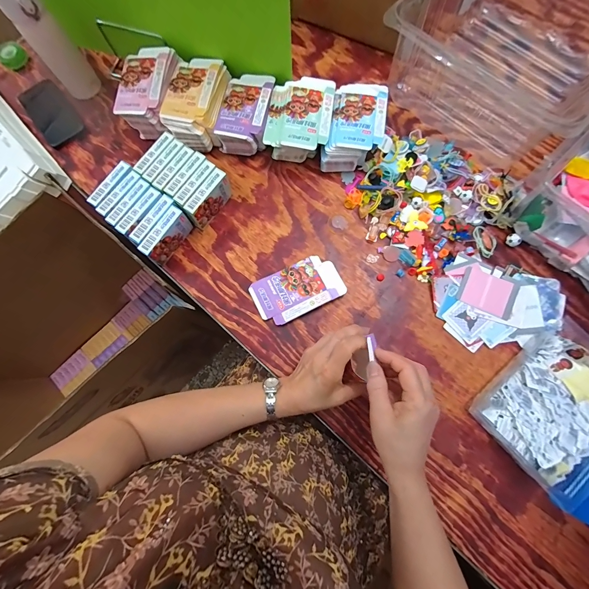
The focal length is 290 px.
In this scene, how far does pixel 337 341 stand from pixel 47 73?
820mm

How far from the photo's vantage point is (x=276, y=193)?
55.6 cm

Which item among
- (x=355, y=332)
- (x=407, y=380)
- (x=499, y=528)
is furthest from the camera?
(x=499, y=528)

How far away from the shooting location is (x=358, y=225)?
0.536 meters

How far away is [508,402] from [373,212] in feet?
1.222

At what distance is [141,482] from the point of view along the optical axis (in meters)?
0.232

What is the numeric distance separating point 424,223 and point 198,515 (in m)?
0.515

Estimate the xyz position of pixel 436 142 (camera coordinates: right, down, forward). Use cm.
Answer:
(27.0, -29.0, 55.4)

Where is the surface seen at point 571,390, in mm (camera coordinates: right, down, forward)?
(415, 145, 437)

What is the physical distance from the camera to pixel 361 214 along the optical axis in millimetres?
536

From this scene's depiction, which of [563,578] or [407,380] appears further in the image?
[563,578]

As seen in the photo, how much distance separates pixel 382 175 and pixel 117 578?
1.980 ft

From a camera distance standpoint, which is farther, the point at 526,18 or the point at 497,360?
the point at 526,18

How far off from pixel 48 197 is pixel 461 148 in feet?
2.577

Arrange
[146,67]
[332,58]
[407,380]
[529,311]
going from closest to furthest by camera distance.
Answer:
[407,380], [529,311], [146,67], [332,58]

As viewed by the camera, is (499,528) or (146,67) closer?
(499,528)

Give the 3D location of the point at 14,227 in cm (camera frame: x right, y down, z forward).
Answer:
(-50.3, -12.0, 52.3)

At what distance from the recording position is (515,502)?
424 mm

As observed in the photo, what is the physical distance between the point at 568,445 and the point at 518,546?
0.159 m

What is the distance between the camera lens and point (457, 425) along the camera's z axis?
0.447 metres

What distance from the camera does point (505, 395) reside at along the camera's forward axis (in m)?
0.441

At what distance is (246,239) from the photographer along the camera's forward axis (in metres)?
0.534

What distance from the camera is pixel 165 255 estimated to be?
0.507 m
